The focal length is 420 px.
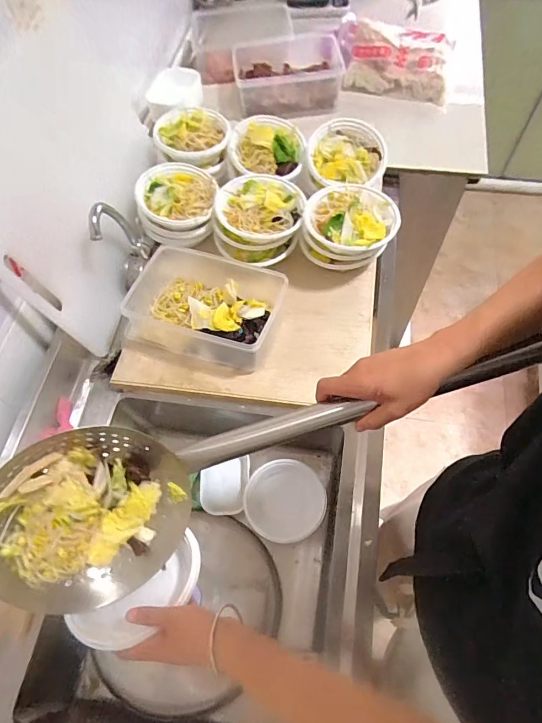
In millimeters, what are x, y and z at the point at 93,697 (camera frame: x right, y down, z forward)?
(-300, 568, 642)

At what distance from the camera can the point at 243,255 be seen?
0.85 meters

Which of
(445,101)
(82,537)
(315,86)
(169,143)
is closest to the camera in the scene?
(82,537)

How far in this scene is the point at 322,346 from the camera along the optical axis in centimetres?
76.3

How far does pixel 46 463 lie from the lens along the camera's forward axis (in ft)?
1.40

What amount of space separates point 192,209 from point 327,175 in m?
0.28

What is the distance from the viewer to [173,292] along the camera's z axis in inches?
32.08

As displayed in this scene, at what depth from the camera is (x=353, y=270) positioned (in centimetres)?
83.0

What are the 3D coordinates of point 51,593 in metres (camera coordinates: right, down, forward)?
(-0.240, 0.254, 0.431)

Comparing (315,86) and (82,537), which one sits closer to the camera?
(82,537)

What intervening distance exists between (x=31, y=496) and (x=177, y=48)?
1.27 m

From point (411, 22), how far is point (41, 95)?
964 mm

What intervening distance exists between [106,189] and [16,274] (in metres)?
0.41

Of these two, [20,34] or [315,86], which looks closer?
[20,34]

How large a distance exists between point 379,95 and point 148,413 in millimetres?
989

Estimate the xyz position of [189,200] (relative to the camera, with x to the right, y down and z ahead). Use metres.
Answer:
(-0.157, -0.305, 0.860)

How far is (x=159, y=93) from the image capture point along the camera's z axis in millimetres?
1172

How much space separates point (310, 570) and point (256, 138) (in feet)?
2.87

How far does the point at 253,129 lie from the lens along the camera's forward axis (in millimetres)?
946

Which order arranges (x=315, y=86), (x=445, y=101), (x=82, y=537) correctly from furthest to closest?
(x=445, y=101)
(x=315, y=86)
(x=82, y=537)

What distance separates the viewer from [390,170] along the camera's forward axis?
968 mm

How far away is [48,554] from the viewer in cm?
43.2

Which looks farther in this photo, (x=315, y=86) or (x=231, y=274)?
(x=315, y=86)
